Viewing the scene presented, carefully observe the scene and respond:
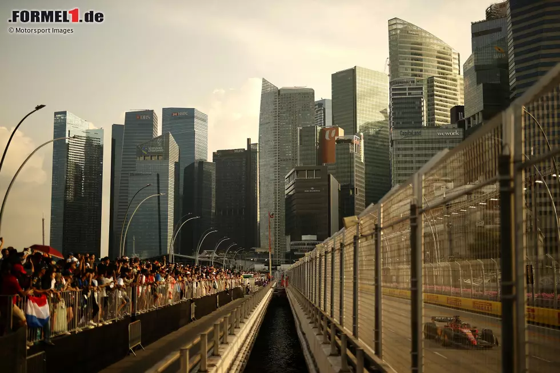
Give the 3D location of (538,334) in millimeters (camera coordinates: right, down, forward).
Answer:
(1536, 881, 3783)

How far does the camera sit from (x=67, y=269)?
16641mm

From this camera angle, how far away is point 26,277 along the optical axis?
11789 millimetres

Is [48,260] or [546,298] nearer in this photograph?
[546,298]

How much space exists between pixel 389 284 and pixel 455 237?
361cm

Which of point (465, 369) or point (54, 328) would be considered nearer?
point (465, 369)

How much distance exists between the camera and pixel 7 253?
43.4 ft

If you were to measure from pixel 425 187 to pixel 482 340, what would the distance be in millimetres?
2306

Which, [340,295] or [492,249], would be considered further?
[340,295]

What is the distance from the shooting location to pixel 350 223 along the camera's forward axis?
40.7 feet

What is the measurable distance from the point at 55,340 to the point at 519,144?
9847 mm

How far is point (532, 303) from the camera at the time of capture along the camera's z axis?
388 cm

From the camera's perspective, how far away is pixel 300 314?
28.7m

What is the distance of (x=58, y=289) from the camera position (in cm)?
1417

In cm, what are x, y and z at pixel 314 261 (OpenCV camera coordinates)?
(149, 329, 2791)

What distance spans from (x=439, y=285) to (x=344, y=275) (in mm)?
9604

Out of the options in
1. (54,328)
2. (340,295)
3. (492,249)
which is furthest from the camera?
(340,295)

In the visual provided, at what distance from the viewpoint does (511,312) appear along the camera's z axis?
406 cm

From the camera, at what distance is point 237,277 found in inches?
2891

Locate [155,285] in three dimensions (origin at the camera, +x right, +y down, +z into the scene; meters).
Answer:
(-4.44, 3.55, 22.72)

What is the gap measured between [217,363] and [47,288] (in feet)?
12.6

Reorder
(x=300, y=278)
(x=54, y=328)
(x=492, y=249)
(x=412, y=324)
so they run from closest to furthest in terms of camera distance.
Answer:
(x=492, y=249) → (x=412, y=324) → (x=54, y=328) → (x=300, y=278)

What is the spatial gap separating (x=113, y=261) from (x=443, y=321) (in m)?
17.4
